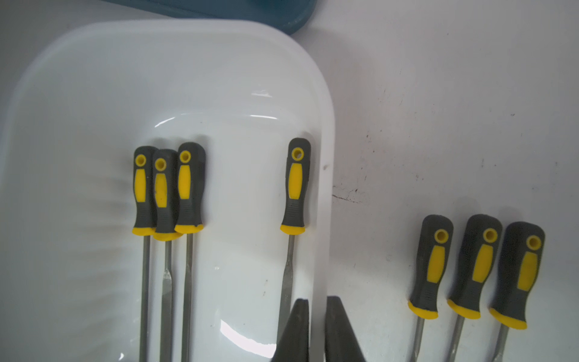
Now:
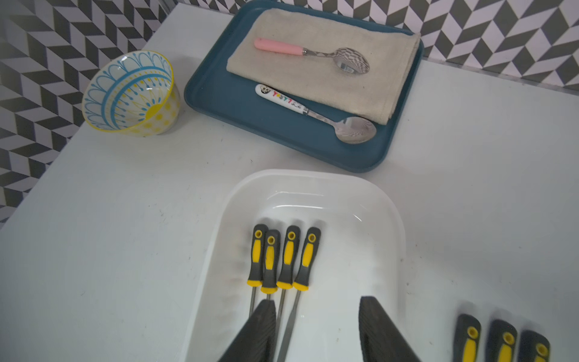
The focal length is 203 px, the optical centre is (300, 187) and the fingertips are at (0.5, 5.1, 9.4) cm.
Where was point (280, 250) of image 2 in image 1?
[175, 178]
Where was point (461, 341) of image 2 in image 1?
[426, 249]
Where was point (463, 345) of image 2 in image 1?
[428, 255]
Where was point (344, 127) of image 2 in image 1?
out of view
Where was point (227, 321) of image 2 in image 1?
[109, 281]
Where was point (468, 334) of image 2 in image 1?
[435, 239]
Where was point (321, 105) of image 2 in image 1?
out of view
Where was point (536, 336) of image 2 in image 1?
[528, 227]
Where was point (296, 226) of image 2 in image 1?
[193, 143]
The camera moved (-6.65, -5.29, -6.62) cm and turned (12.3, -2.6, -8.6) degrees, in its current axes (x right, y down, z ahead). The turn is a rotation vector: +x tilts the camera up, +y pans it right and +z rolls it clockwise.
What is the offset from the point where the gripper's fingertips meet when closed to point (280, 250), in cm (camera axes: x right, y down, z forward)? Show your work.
Match in image 1: (175, 178)
Lens distortion: small
With the camera's turn undone = (175, 178) rotated by (-12.3, 2.6, 8.6) degrees = (186, 204)
Disparity in x = 186 - 280 = -94 px
Pixels from centre = 186 - 300 = -114 px
Depth = (focal length * move right - pixels from centre * move ahead) / disparity = (203 * (-6.65) - (-114) * (-6.62)) / (-94) = (-1349.95 - 754.68) / (-94) = -2104.63 / (-94) = 22.4 cm
Right of the camera ≈ -2.3 cm
Down from the camera ≈ 6.5 cm
Offset = (right, down, depth) - fingertips = (-2.3, 6.5, 22.4) - (0.5, 5.1, 9.4) = (-2.8, 1.4, 13.0) cm
Would closing now pinch that exact spot? no
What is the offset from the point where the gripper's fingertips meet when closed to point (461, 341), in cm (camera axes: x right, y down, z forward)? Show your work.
Match in image 1: (426, 249)
Lens distortion: small
With the camera's turn undone = (426, 249) rotated by (-12.3, 2.6, 8.6) degrees = (438, 326)
Disparity in x = 438 - 461 = -23 px
Pixels from centre = 438 - 300 = 138 px
Depth = (focal length * move right - pixels from centre * move ahead) / disparity = (203 * (-6.65) - 138 * (-6.62)) / (-23) = (-1349.95 - (-913.56)) / (-23) = -436.39 / (-23) = 19.0 cm
Right of the camera ≈ 15.1 cm
Down from the camera ≈ 13.4 cm
Offset = (right, down, depth) - fingertips = (15.1, 13.4, 19.0) - (0.5, 5.1, 9.4) = (14.6, 8.3, 9.6) cm
Would closing now pinch that exact spot? no
